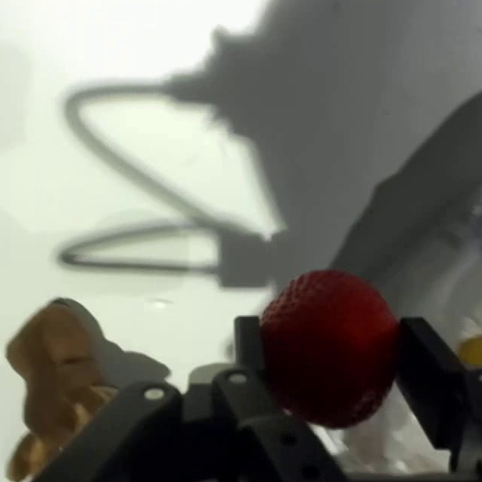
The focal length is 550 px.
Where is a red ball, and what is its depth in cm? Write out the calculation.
Position in the image: (329, 326)
Opposite edges: (322, 425), (333, 270)
Size in the image = √((333 − 322)² + (425 − 270)²) = 155 px
Physical size ≈ 4.5 cm
Distance = focal length × physical size ÷ size in the image = 550 × 4.5 ÷ 155 = 16.0 cm
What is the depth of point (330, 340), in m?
0.150
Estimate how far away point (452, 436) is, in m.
0.132
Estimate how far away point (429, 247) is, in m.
0.280
